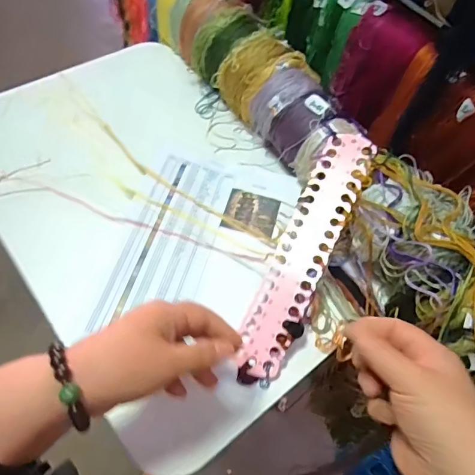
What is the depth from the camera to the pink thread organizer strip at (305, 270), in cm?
46.1
